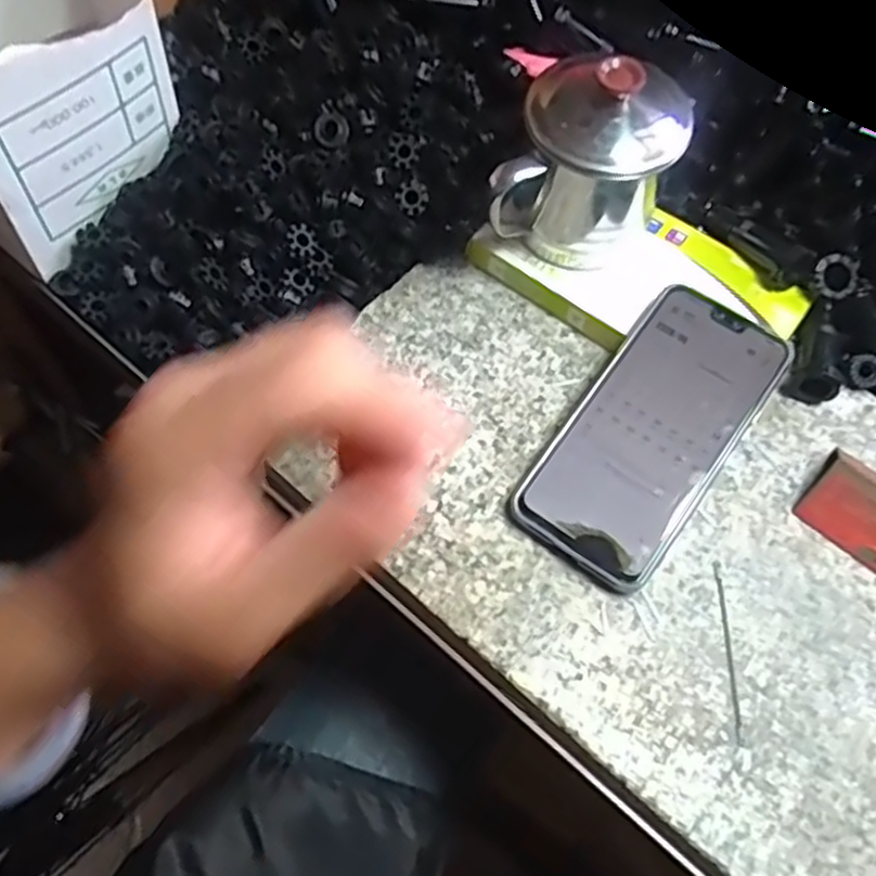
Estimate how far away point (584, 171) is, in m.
0.37
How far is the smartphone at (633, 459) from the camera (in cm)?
39.7
